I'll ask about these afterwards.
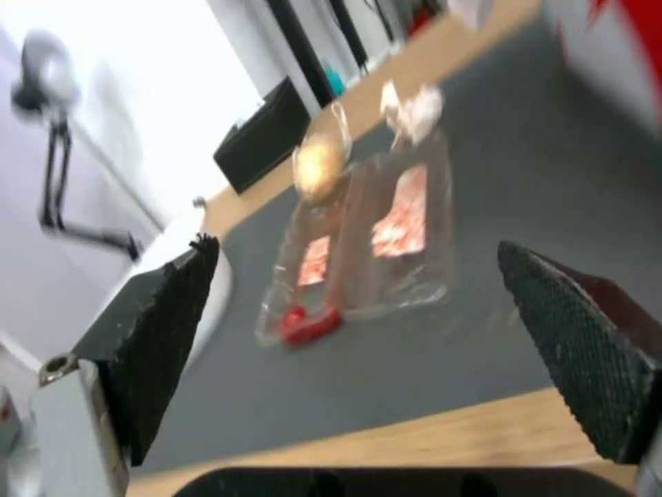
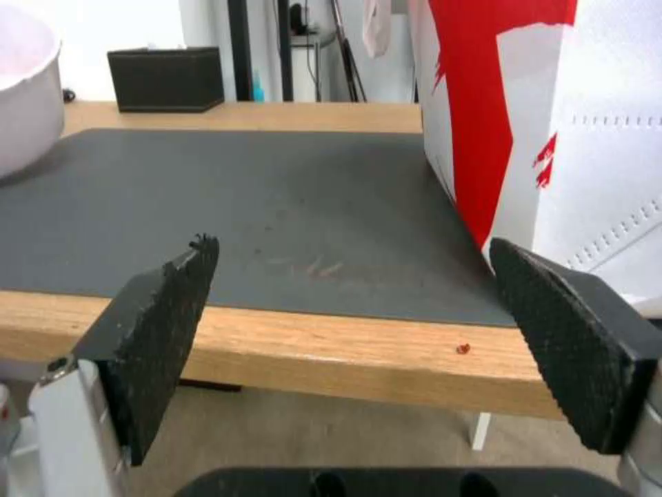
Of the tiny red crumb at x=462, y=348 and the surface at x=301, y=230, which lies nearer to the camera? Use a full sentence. In this photo, of the tiny red crumb at x=462, y=348 and the surface at x=301, y=230, the one closer to the camera is the tiny red crumb at x=462, y=348.
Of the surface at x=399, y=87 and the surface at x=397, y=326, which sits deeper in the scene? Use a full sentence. Measured from the camera, the farther of the surface at x=399, y=87 and the surface at x=397, y=326 is the surface at x=399, y=87.
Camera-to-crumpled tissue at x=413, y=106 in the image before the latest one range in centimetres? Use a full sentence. The distance between the camera and the crumpled tissue at x=413, y=106 in the image before the latest one comes out to 45.3 centimetres.
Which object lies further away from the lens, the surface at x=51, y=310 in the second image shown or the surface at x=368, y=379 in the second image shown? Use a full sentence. Comparing how far the surface at x=51, y=310 in the second image shown and the surface at x=368, y=379 in the second image shown are from the camera, the farther is the surface at x=51, y=310 in the second image shown.
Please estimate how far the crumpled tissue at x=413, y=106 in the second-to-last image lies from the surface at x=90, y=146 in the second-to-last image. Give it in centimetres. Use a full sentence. In the real scene, the crumpled tissue at x=413, y=106 in the second-to-last image and the surface at x=90, y=146 in the second-to-last image are separated by 100.7 centimetres, point to point.
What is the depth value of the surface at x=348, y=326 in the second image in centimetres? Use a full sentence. The camera sees the surface at x=348, y=326 in the second image at a depth of 23.9 centimetres.
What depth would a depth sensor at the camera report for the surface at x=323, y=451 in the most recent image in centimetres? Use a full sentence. Measured from the camera, the surface at x=323, y=451 in the most recent image is 103.3 centimetres away.
